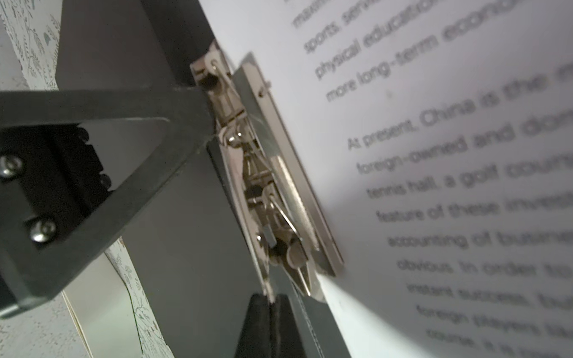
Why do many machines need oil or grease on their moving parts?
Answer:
Lubrication reduces friction and wear between parts that rub together.
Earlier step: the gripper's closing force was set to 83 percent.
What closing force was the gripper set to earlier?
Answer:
The closing force was set to 83 percent.
please estimate depth for the metal clip located at [264, 174]
Use a full sentence.
Answer:
The metal clip located at [264, 174] has a depth from the camera of 10.0 cm.
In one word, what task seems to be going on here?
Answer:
Clipping
Point [99, 317] is how far from the metal clip located at [264, 174]? Use a full sentence.
Answer:
Measured point to point, the metal clip located at [264, 174] and point [99, 317] are 38.4 cm apart.
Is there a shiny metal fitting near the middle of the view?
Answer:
Yes, there is a shiny metal fitting near the middle.
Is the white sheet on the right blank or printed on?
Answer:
Printed on
Is point [322, 172] more distant from the camera than 4 cm? (Y/N)
Answer:
Y.
